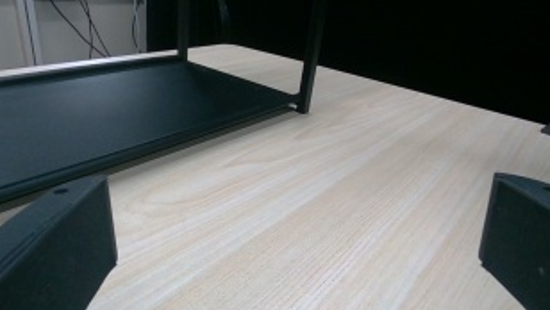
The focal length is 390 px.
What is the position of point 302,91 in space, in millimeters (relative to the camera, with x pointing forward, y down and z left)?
(384, -62, -27)

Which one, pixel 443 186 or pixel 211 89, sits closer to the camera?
pixel 443 186

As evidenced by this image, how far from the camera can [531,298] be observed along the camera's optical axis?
8.1cm

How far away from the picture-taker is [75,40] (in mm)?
1500

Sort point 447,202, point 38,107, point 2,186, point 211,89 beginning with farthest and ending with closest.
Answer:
point 211,89 > point 38,107 > point 447,202 > point 2,186

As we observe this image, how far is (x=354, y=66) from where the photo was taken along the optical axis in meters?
1.104

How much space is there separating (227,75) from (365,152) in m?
0.217

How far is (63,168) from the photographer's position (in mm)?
232

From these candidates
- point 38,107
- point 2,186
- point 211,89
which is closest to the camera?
point 2,186

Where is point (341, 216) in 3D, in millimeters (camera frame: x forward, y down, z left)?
(233, 37, -40)

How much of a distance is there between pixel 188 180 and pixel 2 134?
147mm

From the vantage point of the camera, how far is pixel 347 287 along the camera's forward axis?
0.180 metres

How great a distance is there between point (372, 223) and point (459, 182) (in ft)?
0.339

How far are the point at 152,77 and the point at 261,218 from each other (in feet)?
0.917

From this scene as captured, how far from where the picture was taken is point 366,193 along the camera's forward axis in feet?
0.857

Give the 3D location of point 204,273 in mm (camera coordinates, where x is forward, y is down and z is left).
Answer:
(177, 55, 32)

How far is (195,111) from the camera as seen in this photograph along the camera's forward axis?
1.161 ft

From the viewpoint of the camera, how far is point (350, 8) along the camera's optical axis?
1.069 m

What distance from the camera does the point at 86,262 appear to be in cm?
8.0

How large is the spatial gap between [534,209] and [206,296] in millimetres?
128

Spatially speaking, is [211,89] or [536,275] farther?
[211,89]

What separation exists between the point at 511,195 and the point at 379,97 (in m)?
0.409

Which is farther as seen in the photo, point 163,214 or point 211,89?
point 211,89
